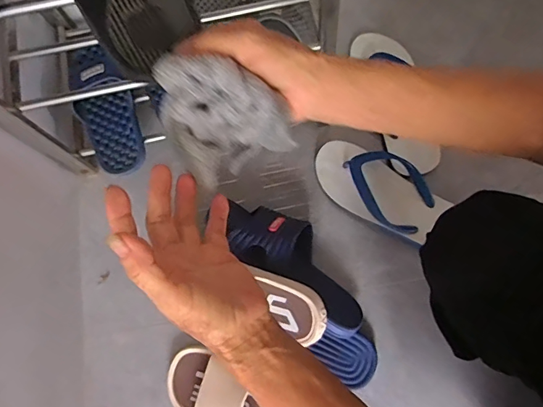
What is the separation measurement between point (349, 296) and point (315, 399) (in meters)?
0.35

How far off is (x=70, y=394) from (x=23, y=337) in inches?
3.97

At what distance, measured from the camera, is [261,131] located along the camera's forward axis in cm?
33.1

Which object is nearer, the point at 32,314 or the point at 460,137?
the point at 460,137

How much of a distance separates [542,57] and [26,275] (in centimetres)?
87.1

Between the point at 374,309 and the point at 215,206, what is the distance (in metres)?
0.37

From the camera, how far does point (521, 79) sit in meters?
0.33

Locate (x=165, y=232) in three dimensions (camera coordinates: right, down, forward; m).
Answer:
(-0.082, 0.022, 0.358)

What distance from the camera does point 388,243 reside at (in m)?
0.67

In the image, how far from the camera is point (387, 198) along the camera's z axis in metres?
0.67

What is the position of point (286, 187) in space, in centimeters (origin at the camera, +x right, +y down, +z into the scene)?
(2.4, -2.6, 71.2)

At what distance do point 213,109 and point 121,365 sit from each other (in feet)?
1.56

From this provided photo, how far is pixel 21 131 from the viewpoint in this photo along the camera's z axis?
2.009 feet

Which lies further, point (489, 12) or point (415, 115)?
point (489, 12)

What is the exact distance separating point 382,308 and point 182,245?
396 millimetres

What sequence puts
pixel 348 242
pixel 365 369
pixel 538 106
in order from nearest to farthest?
pixel 538 106 < pixel 365 369 < pixel 348 242

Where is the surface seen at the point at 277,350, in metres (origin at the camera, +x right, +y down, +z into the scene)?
(0.005, 0.104, 0.320)

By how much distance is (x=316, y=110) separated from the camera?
34.9cm

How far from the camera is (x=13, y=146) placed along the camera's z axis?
1.992 ft

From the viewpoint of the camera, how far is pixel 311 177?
0.70 metres

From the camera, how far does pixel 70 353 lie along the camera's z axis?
0.65m

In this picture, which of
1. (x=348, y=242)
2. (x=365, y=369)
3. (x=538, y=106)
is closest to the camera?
(x=538, y=106)
